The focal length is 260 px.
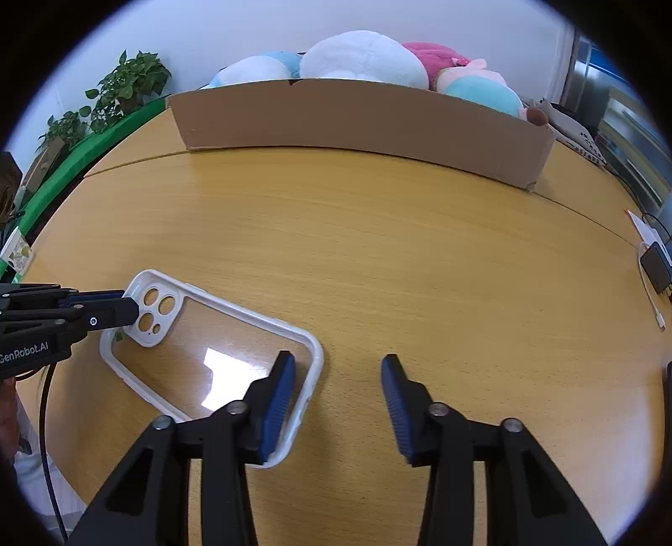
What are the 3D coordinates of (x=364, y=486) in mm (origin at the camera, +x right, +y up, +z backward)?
(13, -93, -96)

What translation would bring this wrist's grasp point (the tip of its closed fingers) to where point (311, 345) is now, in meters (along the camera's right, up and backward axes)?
(-0.015, 0.007, -0.005)

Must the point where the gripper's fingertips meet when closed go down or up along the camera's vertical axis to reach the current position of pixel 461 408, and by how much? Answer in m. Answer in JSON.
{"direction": "down", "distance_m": 0.025}

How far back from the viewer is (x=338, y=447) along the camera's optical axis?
4.22 inches

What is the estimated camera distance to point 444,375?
0.124 m

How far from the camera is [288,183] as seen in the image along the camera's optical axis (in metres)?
0.216

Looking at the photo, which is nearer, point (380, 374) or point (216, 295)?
point (380, 374)

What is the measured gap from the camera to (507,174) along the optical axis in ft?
0.694

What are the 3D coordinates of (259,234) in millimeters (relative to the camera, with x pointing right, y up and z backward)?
(-57, 41, -181)

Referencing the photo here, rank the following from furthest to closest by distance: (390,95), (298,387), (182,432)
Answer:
(390,95) → (298,387) → (182,432)

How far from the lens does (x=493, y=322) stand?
140 mm

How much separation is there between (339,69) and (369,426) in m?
0.319

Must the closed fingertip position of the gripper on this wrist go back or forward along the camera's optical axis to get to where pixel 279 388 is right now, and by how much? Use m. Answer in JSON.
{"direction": "back", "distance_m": 0.039}

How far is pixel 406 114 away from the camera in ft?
0.633

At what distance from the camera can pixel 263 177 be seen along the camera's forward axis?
224 mm

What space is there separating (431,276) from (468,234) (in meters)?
0.058

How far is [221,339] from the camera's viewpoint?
5.42 inches

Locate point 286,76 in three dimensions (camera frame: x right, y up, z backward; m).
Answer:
(-0.066, 0.277, -0.244)

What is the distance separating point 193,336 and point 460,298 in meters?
0.167

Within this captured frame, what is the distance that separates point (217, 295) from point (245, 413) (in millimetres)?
101

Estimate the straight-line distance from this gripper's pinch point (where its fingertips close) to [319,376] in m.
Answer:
0.013

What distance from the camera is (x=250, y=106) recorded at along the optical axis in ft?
0.688

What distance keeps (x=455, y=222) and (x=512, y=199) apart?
0.098 metres

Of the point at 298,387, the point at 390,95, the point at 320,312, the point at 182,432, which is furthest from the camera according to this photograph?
the point at 390,95

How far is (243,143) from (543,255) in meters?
0.333

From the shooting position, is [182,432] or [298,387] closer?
[182,432]
